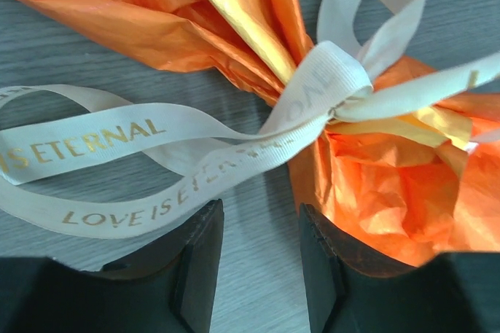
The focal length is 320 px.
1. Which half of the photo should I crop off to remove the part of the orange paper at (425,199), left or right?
right
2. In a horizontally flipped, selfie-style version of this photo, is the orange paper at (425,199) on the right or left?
left
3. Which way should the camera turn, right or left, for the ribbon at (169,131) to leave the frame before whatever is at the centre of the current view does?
right
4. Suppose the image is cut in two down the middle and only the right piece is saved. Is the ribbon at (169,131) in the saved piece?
no
